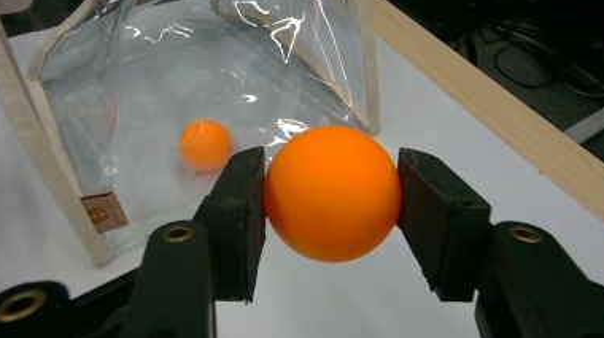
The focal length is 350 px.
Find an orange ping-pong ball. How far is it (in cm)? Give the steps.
Pixel: (204, 137)
Endpoints: (178, 145), (231, 145)
Apparent size = 231 - 178 = 53 px
Physical size ≈ 3.9 cm
Depth = focal length · physical size / apparent size = 350 · 3.9 / 53 = 25.8 cm
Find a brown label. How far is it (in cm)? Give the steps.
Pixel: (100, 205)
Endpoints: (91, 218), (118, 204)
Apparent size = √((118 - 91)² + (218 - 204)²) = 30 px
Physical size ≈ 1.8 cm
Depth = focal length · physical size / apparent size = 350 · 1.8 / 30 = 21.0 cm
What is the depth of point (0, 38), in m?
0.148
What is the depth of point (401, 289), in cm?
24.0
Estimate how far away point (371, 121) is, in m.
0.314
